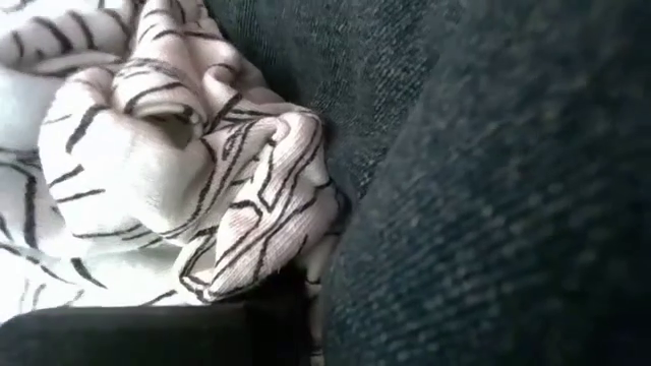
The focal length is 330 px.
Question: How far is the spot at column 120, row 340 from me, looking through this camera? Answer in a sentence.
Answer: Measured from the camera, the spot at column 120, row 340 is 3.5 cm away.

